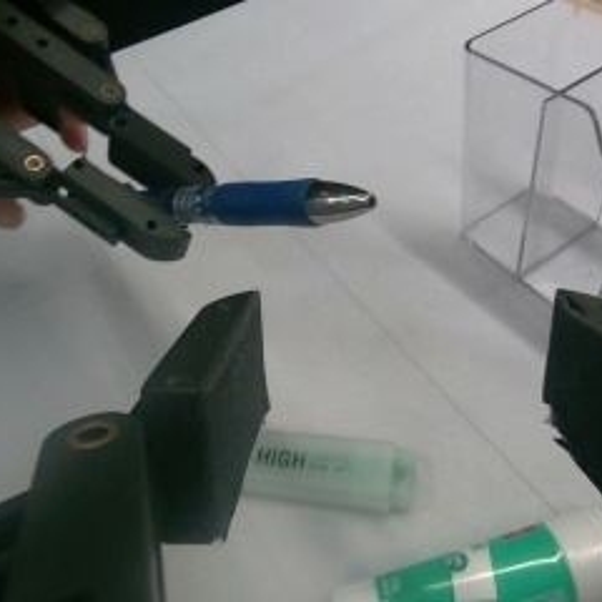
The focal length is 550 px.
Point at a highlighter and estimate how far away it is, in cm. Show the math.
Pixel: (329, 467)
Opposite edges: (327, 504), (336, 437)
Size in the image = √((336 - 327)² + (504 - 437)²) = 68 px
Real size ≈ 2.4 cm
Distance = focal length · real size / size in the image = 550 · 2.4 / 68 = 19.4 cm
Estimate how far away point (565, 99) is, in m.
0.176
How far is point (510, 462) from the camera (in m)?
0.205
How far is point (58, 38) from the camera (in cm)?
17.1
